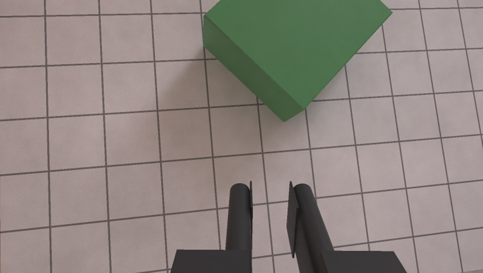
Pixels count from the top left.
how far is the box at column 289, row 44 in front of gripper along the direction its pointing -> 8cm
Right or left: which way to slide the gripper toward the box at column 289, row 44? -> Right
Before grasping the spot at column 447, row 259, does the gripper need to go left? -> No
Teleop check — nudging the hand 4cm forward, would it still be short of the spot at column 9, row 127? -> Yes
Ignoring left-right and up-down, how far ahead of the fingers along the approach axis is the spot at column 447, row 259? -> 7cm
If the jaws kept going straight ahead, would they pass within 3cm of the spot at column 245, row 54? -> No
